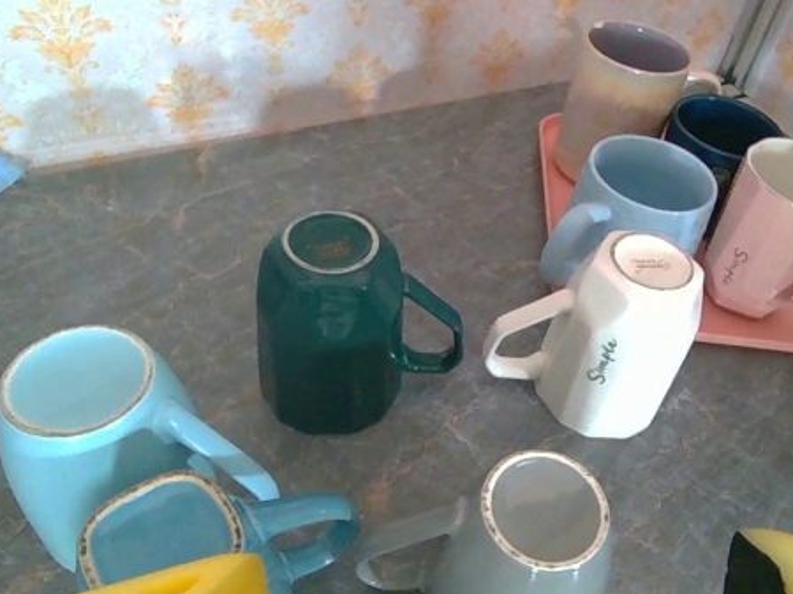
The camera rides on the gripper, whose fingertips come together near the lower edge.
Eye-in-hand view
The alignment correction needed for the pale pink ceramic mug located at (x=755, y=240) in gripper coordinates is 7 in right and 3 in down.
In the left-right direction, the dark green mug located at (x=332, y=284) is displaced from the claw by 3 in left.
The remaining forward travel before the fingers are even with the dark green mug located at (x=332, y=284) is 9 in.
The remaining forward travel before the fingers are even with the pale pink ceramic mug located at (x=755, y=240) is 15 in.
